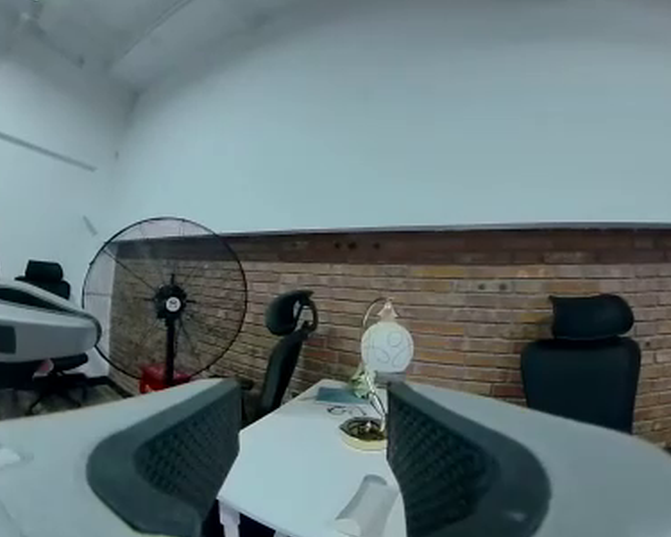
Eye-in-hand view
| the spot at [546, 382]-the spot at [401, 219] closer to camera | spot at [546, 382] |
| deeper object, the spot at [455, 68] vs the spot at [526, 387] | spot at [455, 68] |
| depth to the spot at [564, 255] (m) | 0.90 |
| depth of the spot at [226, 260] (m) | 1.42 |
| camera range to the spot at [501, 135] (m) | 0.91 |
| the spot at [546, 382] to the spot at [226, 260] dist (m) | 1.51 |
